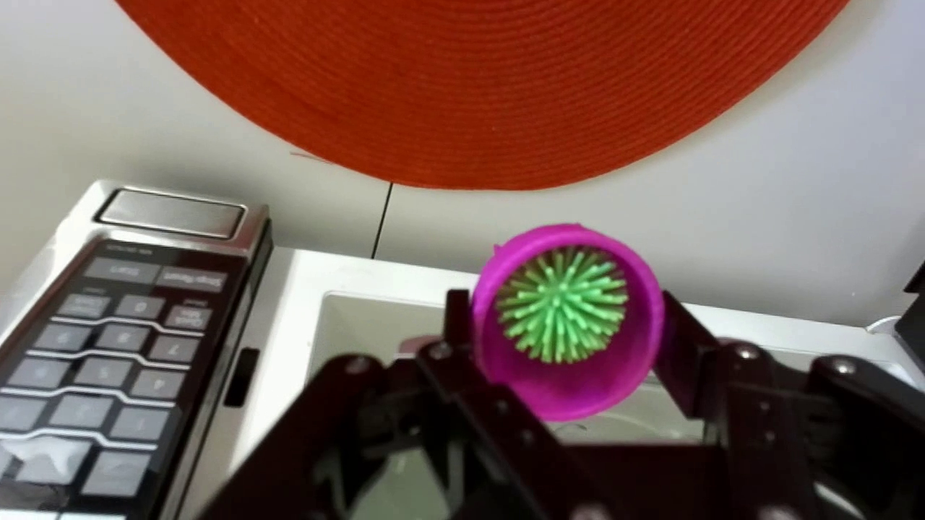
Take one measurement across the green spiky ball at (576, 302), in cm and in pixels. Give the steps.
Physical size ≈ 3.8 cm
Opposite edges: (501, 323), (624, 289)
Apparent size = √((624 - 501)² + (323 - 289)²) = 128 px
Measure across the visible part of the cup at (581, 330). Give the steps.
Physical size ≈ 5.7 cm
Opposite edges: (489, 260), (644, 378)
Apparent size = √((644 - 489)² + (378 - 260)²) = 195 px
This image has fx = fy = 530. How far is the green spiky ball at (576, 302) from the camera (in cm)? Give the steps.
Depth = focal length · physical size / apparent size = 530 · 3.8 / 128 = 15.7 cm
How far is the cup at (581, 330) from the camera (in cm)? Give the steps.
Depth = focal length · physical size / apparent size = 530 · 5.7 / 195 = 15.5 cm
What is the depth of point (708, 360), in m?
0.127
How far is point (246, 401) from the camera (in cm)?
24.5
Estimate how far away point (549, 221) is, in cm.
34.5
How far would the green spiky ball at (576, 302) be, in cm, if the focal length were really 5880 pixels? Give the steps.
Depth = focal length · physical size / apparent size = 5880 · 3.8 / 128 = 174.6 cm
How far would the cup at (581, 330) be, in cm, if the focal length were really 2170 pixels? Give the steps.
Depth = focal length · physical size / apparent size = 2170 · 5.7 / 195 = 63.4 cm
